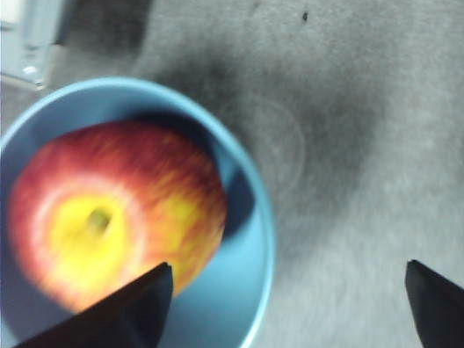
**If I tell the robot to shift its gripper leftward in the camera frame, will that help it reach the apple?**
yes

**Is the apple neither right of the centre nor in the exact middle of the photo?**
yes

